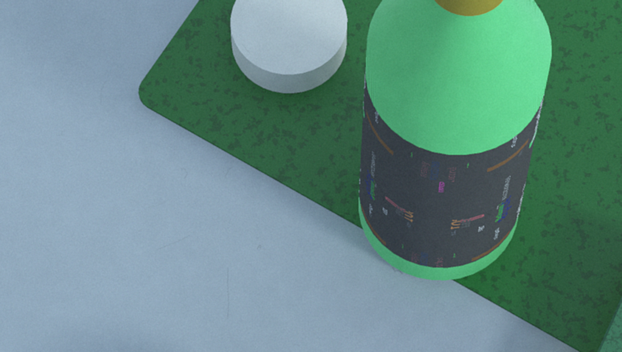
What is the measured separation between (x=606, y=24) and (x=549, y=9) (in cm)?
2.6

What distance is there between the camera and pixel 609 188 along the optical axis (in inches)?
42.07

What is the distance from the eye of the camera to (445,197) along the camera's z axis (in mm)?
968

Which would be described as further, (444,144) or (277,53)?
(277,53)

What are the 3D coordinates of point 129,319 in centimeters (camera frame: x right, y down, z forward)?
(-7.7, 6.1, 104.6)

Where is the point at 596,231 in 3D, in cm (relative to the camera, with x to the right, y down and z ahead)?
(12.3, 2.4, 106.1)

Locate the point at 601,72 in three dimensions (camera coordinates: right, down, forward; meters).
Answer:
(0.129, -0.046, 1.091)

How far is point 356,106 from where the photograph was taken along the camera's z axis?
1.084m

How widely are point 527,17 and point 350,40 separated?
20.3 cm

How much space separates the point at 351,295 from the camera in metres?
1.050

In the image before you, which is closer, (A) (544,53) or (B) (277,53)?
(A) (544,53)

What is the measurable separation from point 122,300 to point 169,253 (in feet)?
0.095

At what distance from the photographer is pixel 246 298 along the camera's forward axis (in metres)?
1.050

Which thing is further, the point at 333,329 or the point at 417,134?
the point at 333,329

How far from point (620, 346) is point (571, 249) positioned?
71 mm

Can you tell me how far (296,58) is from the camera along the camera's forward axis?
3.516 feet

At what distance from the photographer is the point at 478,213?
38.91 inches

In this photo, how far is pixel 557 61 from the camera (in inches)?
43.02

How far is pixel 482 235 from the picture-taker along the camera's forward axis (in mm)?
1014

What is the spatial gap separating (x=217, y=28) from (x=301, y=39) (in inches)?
1.77

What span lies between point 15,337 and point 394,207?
174mm
